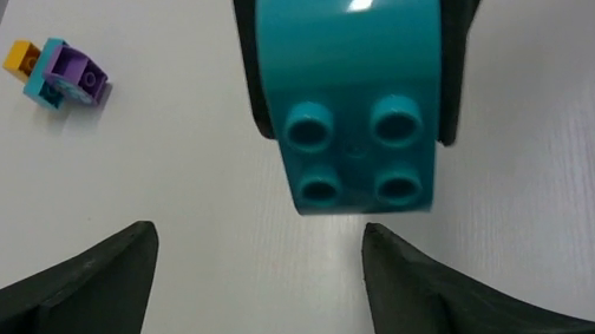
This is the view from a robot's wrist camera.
Of the purple brick near (71, 71) and the hollow teal block near (348, 28), the object farther from the gripper's fingertips is the purple brick.
The direction the small orange plastic brick near (20, 59) must move sideways to be horizontally centred in the image is right.
the small orange plastic brick near (20, 59) is the destination; in depth from the camera, the hollow teal block near (348, 28) goes farther
